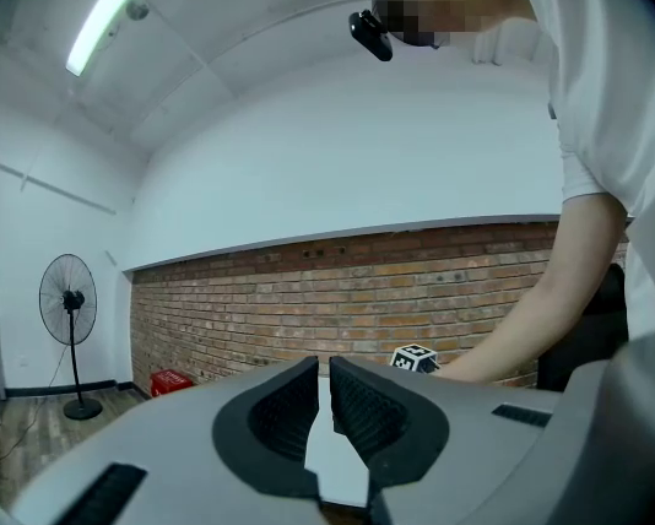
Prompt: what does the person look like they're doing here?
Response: They seem to be handling or placing the black-and-white patterned cube, though the exact task isn't clear.

Prompt: From this vantage point, how far off is the red box at (173, 380) (cm)? Roughly is fine.
Response: 90

Prompt: How far away does the surface at (275, 106) sit from the point where this was shot (cm)? Roughly is fine.
Response: 111

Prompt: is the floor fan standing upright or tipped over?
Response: The floor fan is standing upright on its round base.

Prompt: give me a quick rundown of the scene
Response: A white-walled room with a brick section along the lower back wall, seen past dark gripper jaws in the foreground. A person in a white t-shirt leans in from the right with an arm reaching down near a black-and-white patterned cube. There's a black pedestal fan on the left and a red object by the brick wall.

Prompt: Is the surface at (179, 253) more in the foreground than the surface at (377, 302)? Yes or no?
Response: no

